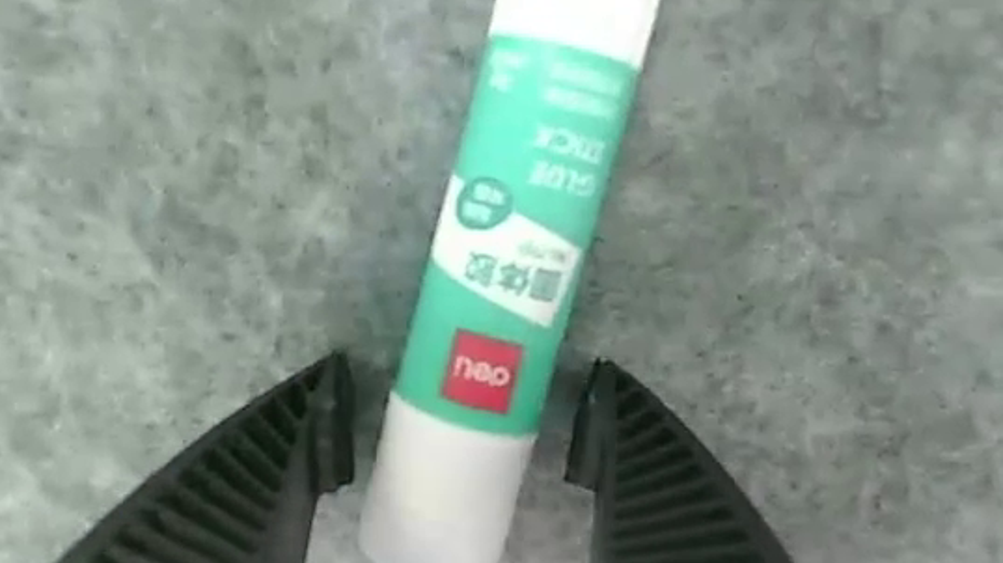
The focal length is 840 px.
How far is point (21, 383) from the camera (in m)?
0.118
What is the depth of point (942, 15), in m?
0.123
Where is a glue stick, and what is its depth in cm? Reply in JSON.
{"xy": [509, 254], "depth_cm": 10.6}
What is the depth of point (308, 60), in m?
0.116
